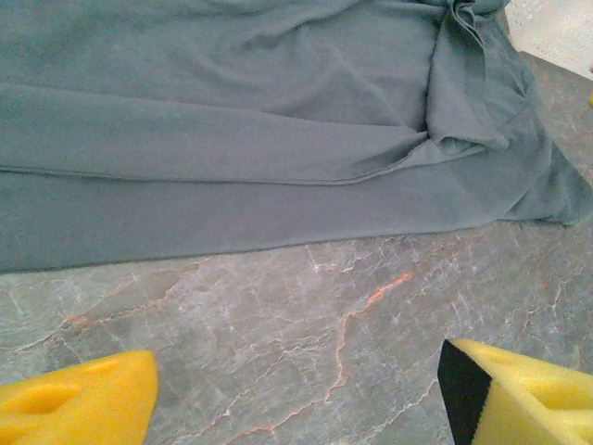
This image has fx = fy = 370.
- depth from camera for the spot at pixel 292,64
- In camera coordinates, the spot at pixel 292,64 has a depth of 30.0 centimeters.
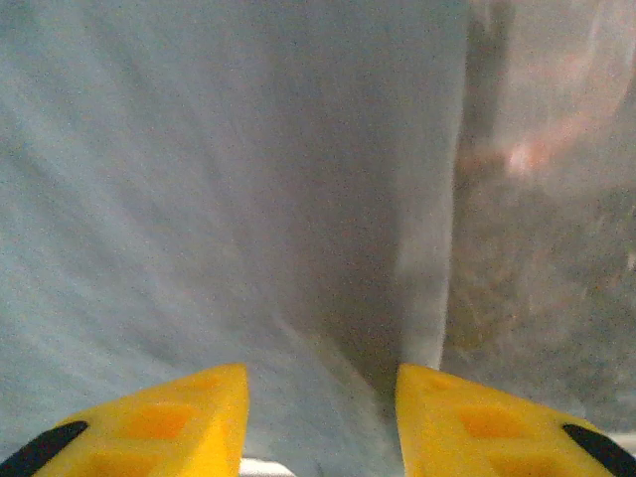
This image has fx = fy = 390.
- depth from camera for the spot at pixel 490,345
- In camera coordinates, the spot at pixel 490,345 has a depth of 9.6 centimeters.
